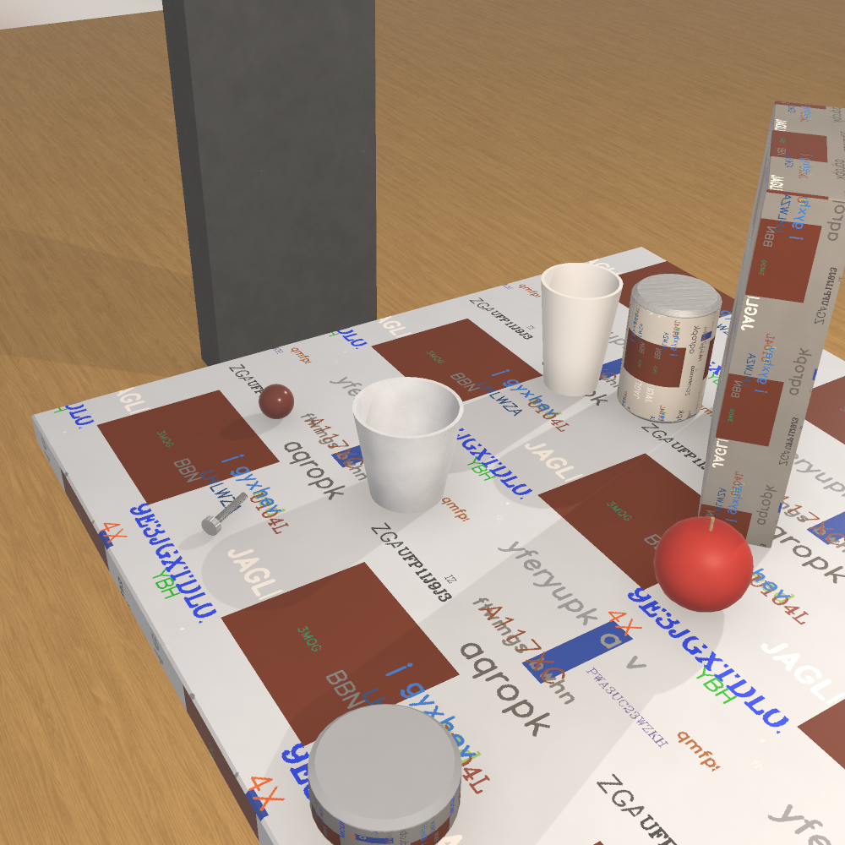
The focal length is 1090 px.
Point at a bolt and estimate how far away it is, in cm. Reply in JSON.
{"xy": [215, 522], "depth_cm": 79.7}
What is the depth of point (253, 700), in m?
0.675
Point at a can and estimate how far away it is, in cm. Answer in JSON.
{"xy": [384, 777], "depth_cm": 58.7}
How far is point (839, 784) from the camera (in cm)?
63.1
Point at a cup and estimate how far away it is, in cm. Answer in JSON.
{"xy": [407, 460], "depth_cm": 79.0}
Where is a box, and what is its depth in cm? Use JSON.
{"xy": [777, 319], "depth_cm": 70.5}
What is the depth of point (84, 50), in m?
4.515
